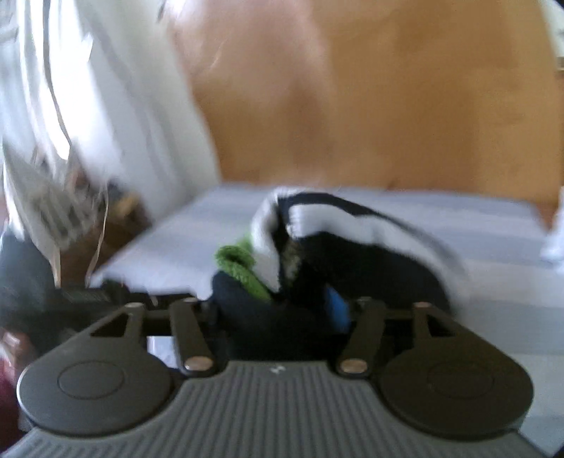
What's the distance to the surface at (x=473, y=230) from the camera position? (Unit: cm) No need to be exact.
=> Close to 24 cm.
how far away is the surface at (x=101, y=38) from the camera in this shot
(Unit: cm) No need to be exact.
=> I'd estimate 61 cm.
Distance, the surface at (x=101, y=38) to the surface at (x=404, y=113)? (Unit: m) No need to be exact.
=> 1.05 m
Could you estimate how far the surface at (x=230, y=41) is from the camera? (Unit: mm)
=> It's roughly 424 mm from the lens.
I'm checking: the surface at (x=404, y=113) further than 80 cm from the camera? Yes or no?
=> No
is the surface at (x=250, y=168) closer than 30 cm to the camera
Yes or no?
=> No
